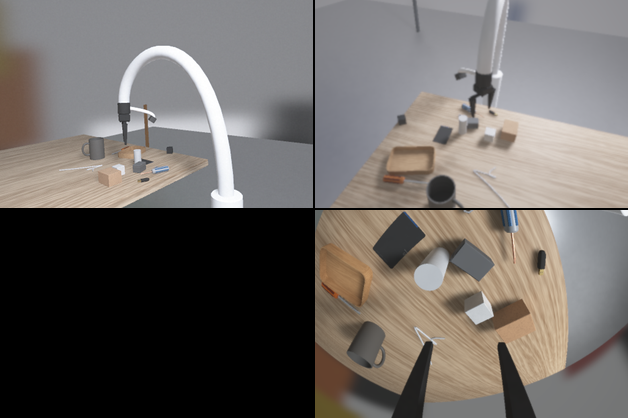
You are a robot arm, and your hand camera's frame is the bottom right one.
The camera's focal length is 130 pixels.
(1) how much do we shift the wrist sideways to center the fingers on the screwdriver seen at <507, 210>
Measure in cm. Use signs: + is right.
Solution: +5.3
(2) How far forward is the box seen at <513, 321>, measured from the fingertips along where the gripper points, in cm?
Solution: 7.9
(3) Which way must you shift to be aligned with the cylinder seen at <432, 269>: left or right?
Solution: left
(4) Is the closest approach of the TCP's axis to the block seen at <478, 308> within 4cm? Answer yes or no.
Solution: Yes
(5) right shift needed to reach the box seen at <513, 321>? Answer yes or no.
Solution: Yes
